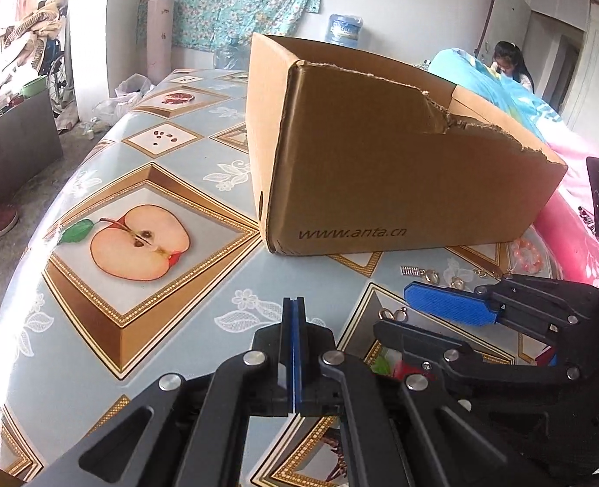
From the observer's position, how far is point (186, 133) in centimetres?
25.6

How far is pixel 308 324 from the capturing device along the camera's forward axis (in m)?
0.101

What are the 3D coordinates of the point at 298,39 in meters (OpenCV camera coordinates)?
(0.001, -0.228, 0.236)

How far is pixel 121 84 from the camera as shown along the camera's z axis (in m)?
1.183

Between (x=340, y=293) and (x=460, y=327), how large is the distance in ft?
0.294

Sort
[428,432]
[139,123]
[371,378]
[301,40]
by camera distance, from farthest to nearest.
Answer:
[139,123]
[301,40]
[371,378]
[428,432]

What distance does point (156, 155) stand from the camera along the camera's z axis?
0.713 feet

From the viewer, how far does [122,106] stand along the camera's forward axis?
1118mm

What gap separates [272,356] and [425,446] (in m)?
0.056

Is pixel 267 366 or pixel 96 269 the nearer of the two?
pixel 267 366

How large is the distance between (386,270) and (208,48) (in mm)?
2162

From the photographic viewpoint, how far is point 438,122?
10.8 centimetres

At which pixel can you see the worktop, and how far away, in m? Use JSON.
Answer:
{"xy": [152, 320], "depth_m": 0.120}

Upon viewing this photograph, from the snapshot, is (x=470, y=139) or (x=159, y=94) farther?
(x=159, y=94)

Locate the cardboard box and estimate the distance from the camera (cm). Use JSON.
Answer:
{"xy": [400, 172], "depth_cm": 13.1}

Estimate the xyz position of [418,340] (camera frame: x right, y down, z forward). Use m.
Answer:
(0.057, 0.046, 0.114)

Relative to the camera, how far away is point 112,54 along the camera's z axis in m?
1.028

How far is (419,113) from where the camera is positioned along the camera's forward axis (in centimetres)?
10.4

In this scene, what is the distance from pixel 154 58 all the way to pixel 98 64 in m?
0.463
